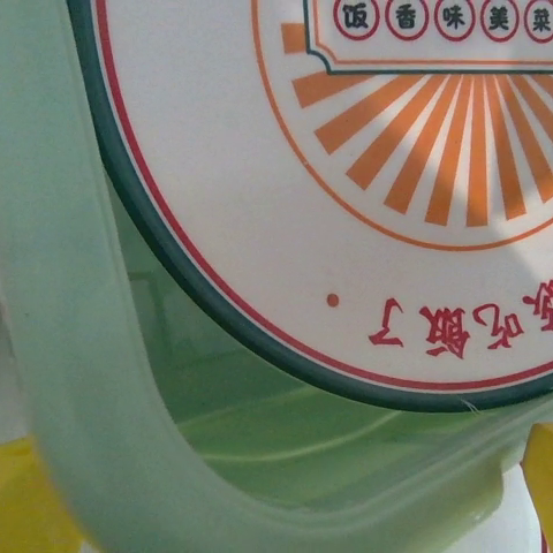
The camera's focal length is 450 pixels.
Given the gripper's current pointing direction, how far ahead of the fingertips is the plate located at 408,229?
Approximately 1.4 in
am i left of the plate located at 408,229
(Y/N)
Y
